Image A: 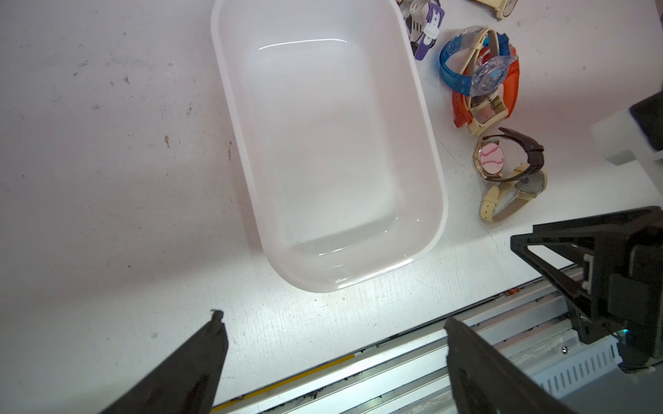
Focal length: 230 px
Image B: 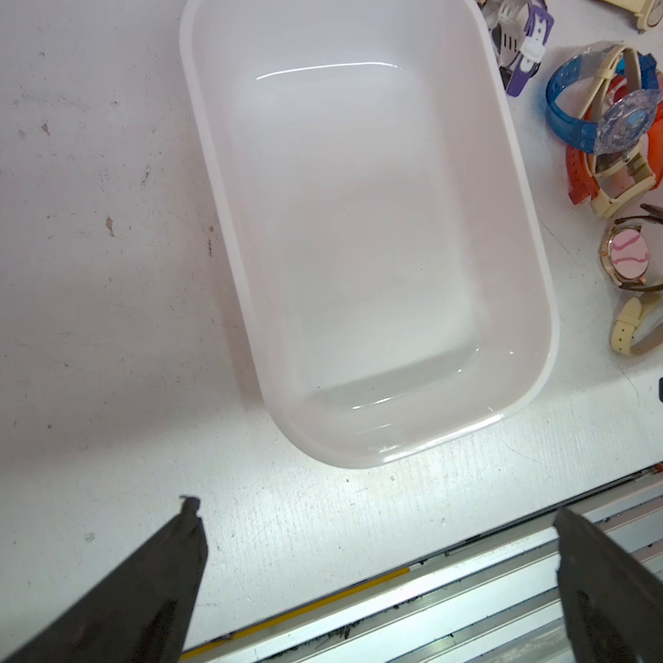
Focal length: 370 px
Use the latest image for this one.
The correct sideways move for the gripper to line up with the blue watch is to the right.
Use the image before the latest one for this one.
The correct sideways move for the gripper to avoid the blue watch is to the left.
